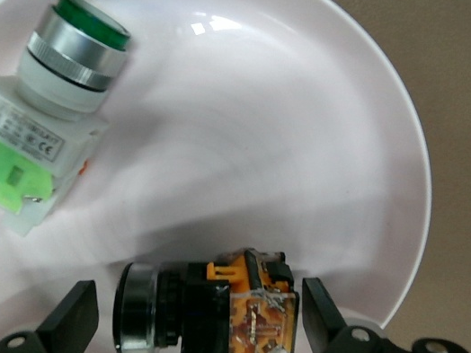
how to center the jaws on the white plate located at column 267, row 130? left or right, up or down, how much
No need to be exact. 3 centimetres to the right and 7 centimetres up in the tool frame.
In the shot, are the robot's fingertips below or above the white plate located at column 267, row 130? In the shot, the robot's fingertips are below the white plate located at column 267, row 130.
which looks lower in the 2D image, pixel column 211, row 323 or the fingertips Pixel column 211, row 323 is lower in the 2D image.
